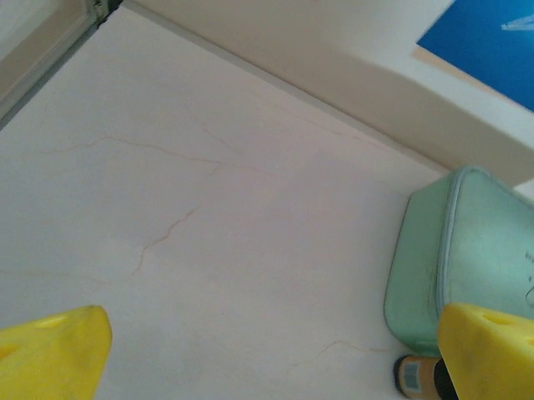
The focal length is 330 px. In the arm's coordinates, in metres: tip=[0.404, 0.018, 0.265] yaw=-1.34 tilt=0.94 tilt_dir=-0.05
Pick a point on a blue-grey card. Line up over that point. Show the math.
Blue-grey card: at (482, 37)
Going straight down, the gripper lands at: (179, 342)
Gap right in the picture ≈ 0.278 m
Gap up in the picture ≈ 0.308 m
Picture right, in the arm's axes = (cos(yaw), sin(yaw)) = (cos(-1.34), sin(-1.34)) = (0.229, -0.973)
Picture up, in the arm's axes = (-sin(yaw), cos(yaw)) = (0.973, 0.229)
Move = gap right × picture right + gap up × picture up = 0.278 × (0.229, -0.973) + 0.308 × (0.973, 0.229) = (0.363, -0.200) m
New position = tip + move = (0.404, 0.018) + (0.363, -0.200) = (0.767, -0.182) m
Distance to move = √(0.363² + (-0.200)²) = 0.414 m
Lined up to begin with (within 0.02 m)? 0.414 ≥ 0.02, so no
